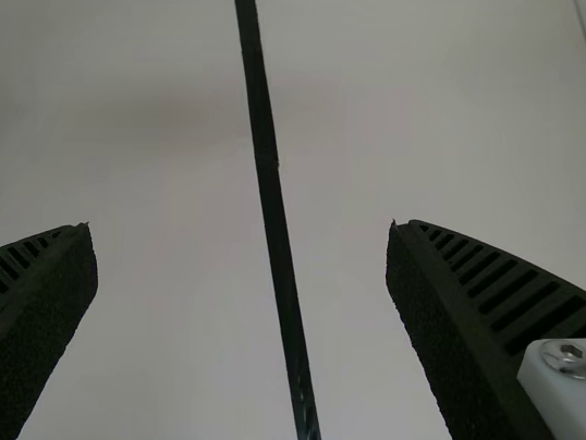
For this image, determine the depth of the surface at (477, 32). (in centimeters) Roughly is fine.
40 centimeters
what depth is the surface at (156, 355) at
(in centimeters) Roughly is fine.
33 centimeters
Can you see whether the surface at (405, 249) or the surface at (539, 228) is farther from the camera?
the surface at (539, 228)
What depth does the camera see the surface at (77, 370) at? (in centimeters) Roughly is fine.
32 centimeters
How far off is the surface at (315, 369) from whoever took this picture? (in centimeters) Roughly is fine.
34 centimeters
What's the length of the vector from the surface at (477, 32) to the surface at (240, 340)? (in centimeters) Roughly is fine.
35 centimeters
